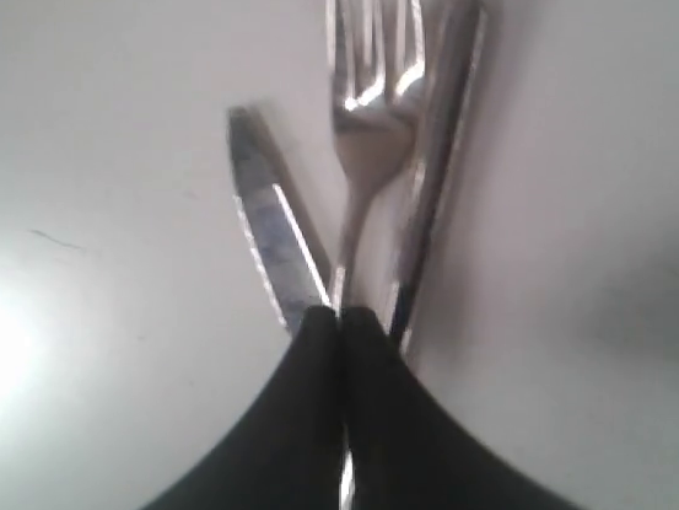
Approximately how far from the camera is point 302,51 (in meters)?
0.16

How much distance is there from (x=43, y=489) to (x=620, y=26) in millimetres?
219

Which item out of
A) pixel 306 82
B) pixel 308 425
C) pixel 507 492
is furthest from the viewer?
pixel 306 82

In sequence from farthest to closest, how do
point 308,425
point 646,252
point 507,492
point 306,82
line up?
point 306,82, point 646,252, point 308,425, point 507,492

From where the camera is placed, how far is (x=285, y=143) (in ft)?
0.52

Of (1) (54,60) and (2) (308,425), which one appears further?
(1) (54,60)

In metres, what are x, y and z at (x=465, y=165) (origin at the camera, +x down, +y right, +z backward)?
(-0.020, 0.029, -0.138)

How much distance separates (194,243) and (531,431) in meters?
0.10

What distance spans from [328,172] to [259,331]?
1.85 inches

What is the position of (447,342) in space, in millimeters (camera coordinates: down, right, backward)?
(20, 25, -141)

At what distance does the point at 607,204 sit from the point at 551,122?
0.067 feet

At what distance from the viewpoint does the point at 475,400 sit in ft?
0.45

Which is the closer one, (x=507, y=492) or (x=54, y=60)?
(x=507, y=492)

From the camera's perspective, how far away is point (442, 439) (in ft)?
0.27

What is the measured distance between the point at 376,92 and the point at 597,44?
0.05 m

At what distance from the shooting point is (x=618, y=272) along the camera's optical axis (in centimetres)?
12.4

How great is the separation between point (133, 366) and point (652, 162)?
0.15 metres

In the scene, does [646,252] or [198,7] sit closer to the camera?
[646,252]

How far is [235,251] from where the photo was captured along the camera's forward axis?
0.551ft

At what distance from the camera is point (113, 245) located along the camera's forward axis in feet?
0.62

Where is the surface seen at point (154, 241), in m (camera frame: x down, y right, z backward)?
(-0.004, -0.056, -0.181)

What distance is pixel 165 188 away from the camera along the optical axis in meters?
0.18

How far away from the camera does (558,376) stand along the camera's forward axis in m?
0.13
